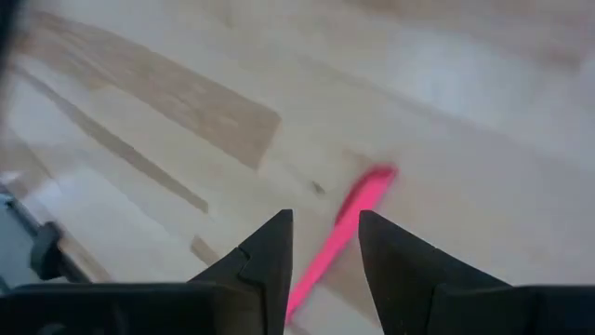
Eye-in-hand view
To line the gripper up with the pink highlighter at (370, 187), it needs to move 3.6 cm right.
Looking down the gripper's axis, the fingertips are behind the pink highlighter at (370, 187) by 8.5 cm.
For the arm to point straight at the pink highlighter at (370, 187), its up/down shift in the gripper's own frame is 2.5 cm down.
